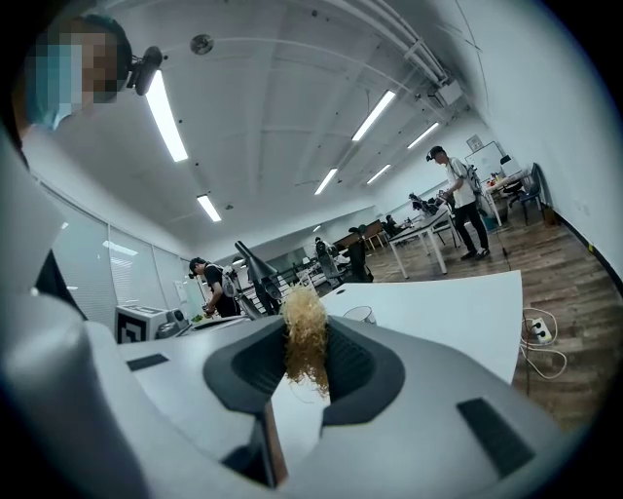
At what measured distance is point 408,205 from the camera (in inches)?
205.70

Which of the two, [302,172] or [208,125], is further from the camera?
[302,172]

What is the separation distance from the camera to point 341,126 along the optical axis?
10.490 feet

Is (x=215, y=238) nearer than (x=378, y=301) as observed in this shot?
No

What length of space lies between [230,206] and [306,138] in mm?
2628

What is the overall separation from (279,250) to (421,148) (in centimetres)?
688.0

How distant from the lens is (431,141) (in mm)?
3756

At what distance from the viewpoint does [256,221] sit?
5.225 m

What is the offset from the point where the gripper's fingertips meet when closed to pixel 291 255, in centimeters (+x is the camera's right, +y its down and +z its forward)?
(-72.9, 36.2, 577.7)

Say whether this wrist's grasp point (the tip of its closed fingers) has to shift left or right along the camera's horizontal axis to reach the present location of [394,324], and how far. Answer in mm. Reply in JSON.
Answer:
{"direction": "right", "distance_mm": 254}

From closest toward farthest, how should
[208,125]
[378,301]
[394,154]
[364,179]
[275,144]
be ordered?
1. [378,301]
2. [208,125]
3. [275,144]
4. [394,154]
5. [364,179]

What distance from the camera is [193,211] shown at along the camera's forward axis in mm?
3968

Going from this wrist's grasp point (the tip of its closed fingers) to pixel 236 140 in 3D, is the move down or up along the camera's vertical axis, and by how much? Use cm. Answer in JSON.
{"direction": "up", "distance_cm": 228.9}

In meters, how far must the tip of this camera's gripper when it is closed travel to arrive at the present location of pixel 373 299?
0.566

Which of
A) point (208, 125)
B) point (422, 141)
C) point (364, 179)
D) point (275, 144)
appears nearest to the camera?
point (208, 125)

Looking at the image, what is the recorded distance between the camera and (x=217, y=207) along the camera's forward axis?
14.683 ft

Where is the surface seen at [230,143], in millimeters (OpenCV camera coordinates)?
(-1702, -2180, 2553)

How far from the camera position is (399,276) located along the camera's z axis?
2595 mm

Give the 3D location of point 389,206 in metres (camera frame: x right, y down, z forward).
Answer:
(3.558, -1.752, 5.949)

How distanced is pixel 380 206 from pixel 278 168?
189.96 inches

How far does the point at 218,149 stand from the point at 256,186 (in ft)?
6.296

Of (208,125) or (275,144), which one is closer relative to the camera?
(208,125)

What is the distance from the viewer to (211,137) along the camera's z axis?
218.6 cm

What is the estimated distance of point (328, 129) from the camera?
10.557 feet

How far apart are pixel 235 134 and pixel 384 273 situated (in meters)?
4.456

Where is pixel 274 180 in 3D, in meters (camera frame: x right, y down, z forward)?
(-1.176, -2.132, 4.541)

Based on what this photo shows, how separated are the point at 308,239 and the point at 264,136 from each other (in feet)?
13.294
